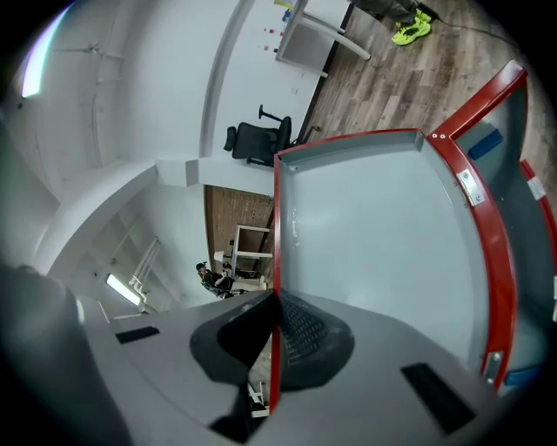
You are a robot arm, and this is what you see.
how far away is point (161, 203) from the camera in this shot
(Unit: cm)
around 206.5 cm

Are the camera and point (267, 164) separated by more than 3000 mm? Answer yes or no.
no

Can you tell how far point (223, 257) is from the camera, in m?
around 2.453 m

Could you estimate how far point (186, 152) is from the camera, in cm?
around 158.2 cm

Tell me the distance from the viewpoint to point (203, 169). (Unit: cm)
around 178.2 cm

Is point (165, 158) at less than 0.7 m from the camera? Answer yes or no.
no

